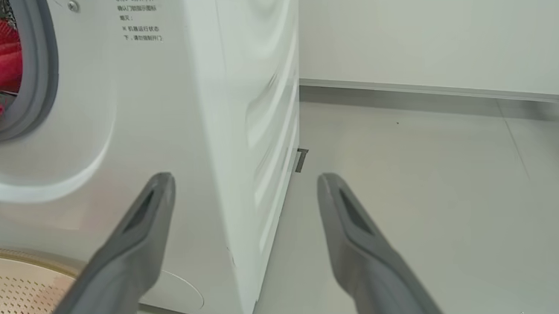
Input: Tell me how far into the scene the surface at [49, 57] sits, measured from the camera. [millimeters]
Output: 285 millimeters.
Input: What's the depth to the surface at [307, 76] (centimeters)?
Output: 92.8 centimeters.
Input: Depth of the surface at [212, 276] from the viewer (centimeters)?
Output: 40.9 centimeters.
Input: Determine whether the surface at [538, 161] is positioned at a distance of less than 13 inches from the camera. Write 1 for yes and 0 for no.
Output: 0
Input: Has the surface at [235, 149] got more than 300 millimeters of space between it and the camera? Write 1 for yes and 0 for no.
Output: 1
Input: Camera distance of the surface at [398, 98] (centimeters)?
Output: 102.4 centimeters.
